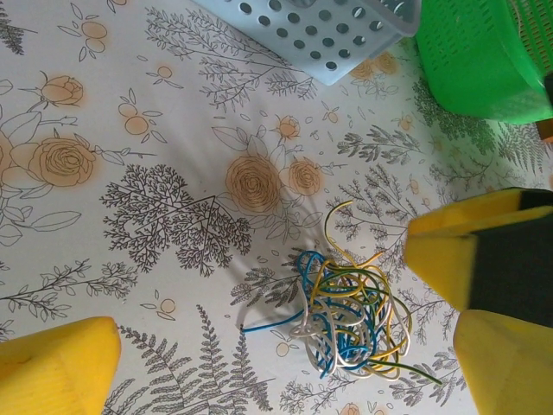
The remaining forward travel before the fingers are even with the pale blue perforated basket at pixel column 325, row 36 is 18.9 cm.
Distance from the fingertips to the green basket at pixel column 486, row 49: 30.4 cm.
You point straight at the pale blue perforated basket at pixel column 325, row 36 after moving 2.9 cm to the right and 7.7 cm up.
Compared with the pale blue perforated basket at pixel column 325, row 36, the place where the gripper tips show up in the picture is lower.
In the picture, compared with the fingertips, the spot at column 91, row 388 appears lower.
